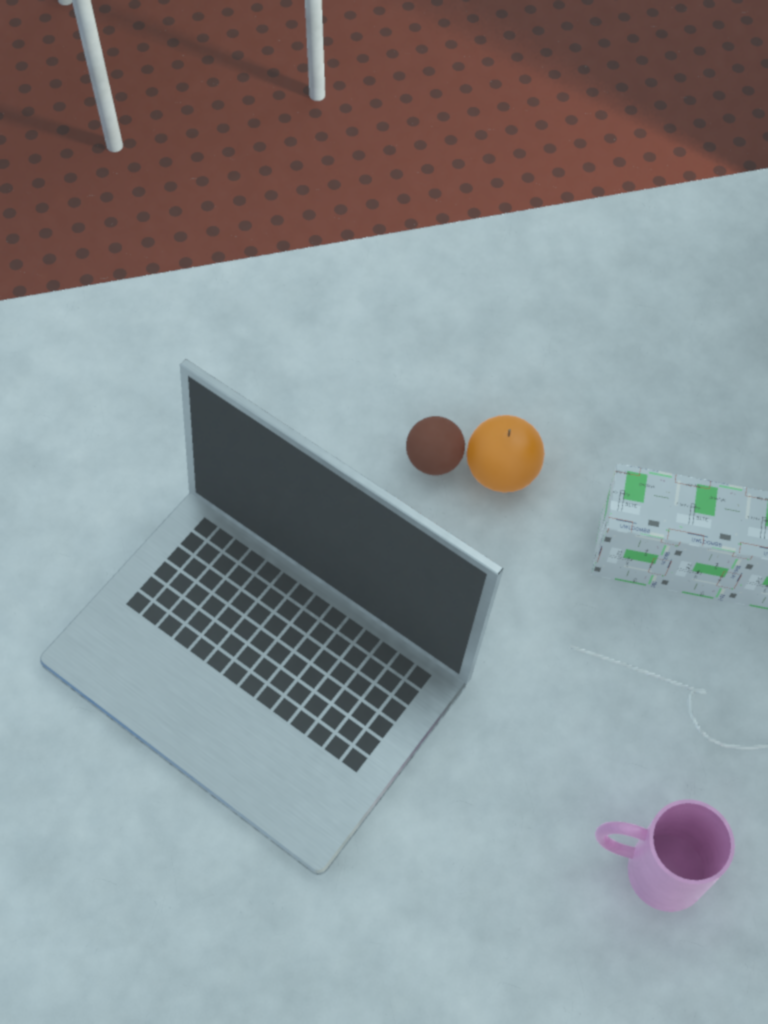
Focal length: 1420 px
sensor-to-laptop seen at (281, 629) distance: 1.28 m
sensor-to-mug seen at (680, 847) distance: 1.20 m
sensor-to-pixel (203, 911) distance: 1.18 m
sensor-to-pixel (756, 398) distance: 1.41 m
